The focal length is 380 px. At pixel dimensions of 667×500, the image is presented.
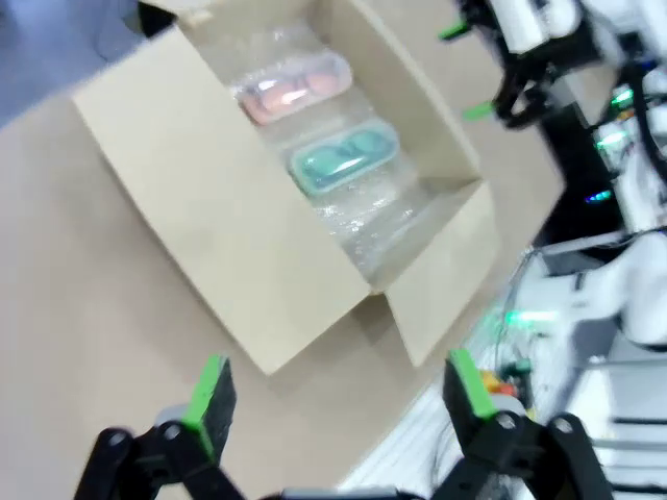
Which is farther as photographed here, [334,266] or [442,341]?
[442,341]

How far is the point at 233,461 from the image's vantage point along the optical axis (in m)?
0.364

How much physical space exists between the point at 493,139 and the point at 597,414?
1106 mm

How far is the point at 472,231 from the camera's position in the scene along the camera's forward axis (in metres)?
0.468

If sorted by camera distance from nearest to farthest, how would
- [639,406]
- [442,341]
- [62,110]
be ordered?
[62,110] < [442,341] < [639,406]

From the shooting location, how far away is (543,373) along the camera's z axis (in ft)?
2.963

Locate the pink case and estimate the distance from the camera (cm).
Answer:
(296,89), 45.1 cm

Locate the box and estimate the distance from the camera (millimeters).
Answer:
(239, 229), 328 millimeters

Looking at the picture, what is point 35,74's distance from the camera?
33.1 cm

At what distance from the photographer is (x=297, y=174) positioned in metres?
0.450

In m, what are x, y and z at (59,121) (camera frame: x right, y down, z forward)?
(-0.307, -0.151, 0.326)

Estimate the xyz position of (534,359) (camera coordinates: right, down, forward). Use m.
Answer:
(0.527, 0.274, 0.869)

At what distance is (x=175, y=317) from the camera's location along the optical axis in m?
0.364

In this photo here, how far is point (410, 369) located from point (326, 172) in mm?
290

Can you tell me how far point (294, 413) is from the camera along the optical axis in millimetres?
411

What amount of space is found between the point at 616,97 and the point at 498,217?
2219 millimetres

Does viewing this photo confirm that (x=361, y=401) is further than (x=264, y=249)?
Yes

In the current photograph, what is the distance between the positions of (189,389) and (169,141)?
0.247m

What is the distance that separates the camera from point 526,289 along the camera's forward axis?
2.884 ft
